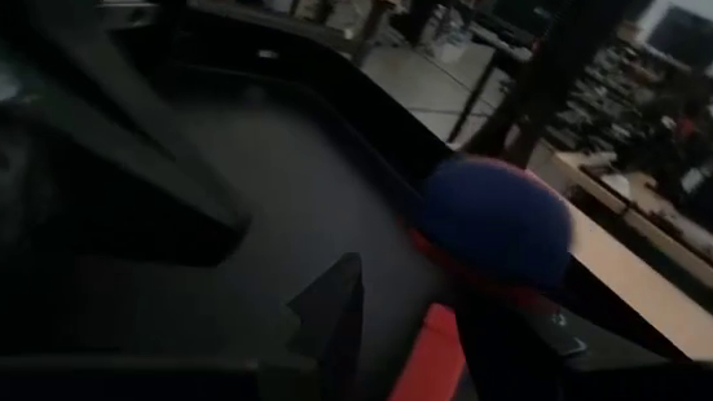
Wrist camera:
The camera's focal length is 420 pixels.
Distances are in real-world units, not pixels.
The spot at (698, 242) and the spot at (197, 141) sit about 2.14 metres from each other.
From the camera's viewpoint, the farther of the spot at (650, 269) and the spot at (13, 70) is the spot at (650, 269).
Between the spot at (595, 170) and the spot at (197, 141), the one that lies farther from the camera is the spot at (595, 170).
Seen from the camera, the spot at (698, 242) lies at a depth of 1.72 metres.
